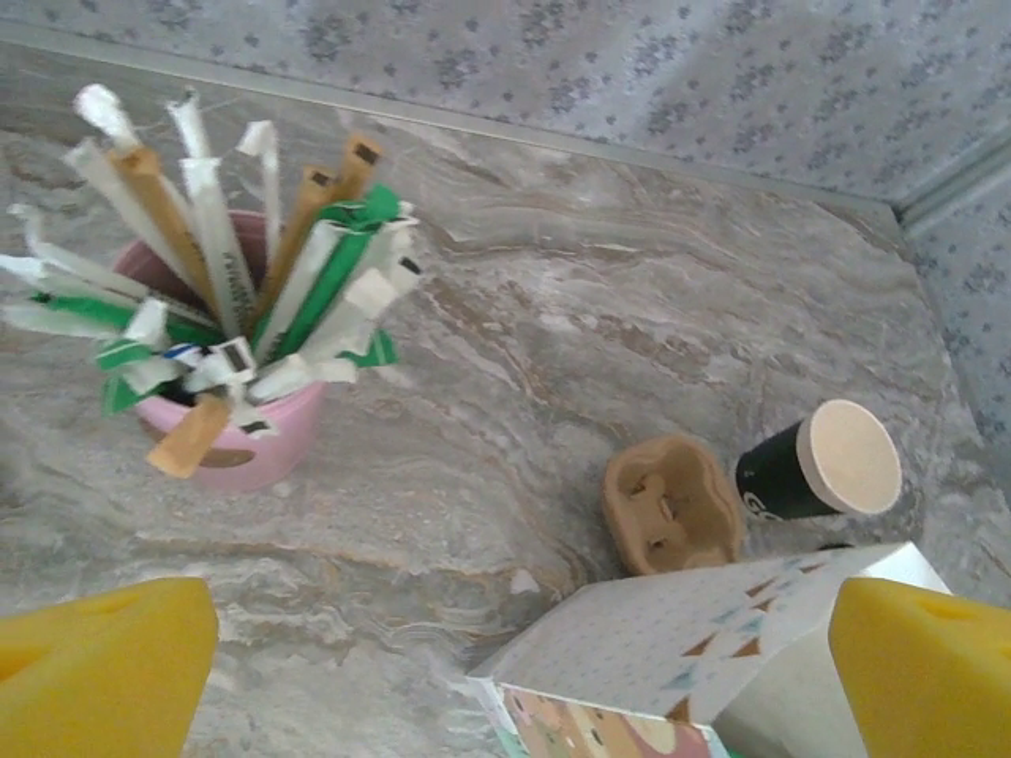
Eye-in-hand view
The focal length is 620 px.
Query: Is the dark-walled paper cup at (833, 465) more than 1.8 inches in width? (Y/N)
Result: Y.
